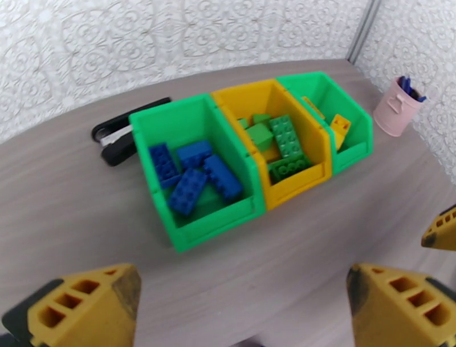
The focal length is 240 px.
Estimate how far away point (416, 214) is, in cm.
35.7
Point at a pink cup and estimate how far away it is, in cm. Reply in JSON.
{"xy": [398, 107], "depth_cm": 41.6}
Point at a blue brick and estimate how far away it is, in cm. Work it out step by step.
Pixel: (182, 200)
Edges: (176, 185), (199, 196)
Size in the image = √((199 - 176)² + (196 - 185)²) = 25 px
Actual size ≈ 3.3 cm
Distance = focal length · actual size / size in the image = 240 · 3.3 / 25 = 31.7 cm
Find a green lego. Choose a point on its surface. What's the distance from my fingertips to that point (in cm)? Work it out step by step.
Where the fingertips would meet: at (244, 282), depth ≈ 9.0 cm
Green lego: at (259, 133), depth ≈ 36.2 cm
Ahead = object depth - fingertip depth = 36.2 - 9.0 = 27.2 cm
Right of the fingertips ≈ 2.8 cm
Down from the fingertips ≈ -9.8 cm
Distance = √(ahead² + right² + down²) = √(27.2² + 2.8² + (-9.8)²) = 29.0 cm
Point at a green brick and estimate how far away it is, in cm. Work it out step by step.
Pixel: (282, 128)
Edges: (278, 117), (293, 155)
Size in the image = √((293 - 278)² + (155 - 117)²) = 41 px
Actual size ≈ 6.4 cm
Distance = focal length · actual size / size in the image = 240 · 6.4 / 41 = 37.5 cm
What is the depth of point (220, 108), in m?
0.317
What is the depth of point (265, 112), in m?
0.422
